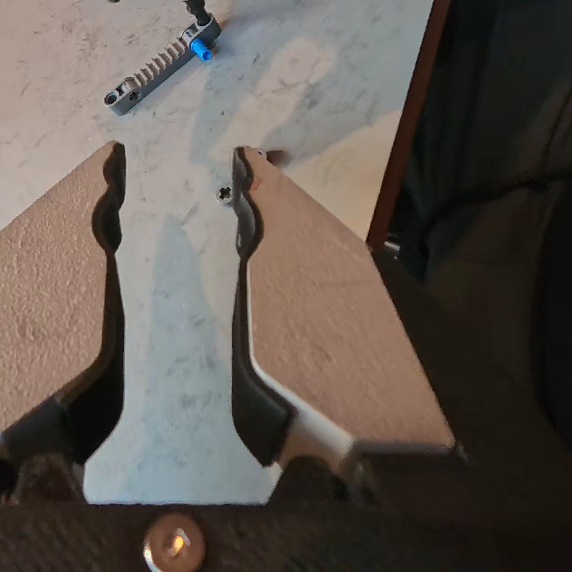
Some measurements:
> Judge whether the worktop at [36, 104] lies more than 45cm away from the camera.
No.
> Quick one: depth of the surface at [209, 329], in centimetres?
~16.2cm.
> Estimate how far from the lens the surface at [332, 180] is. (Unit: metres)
~0.164m.
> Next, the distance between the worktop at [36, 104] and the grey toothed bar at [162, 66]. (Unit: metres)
~0.070m.
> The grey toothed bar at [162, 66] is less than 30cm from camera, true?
Yes.
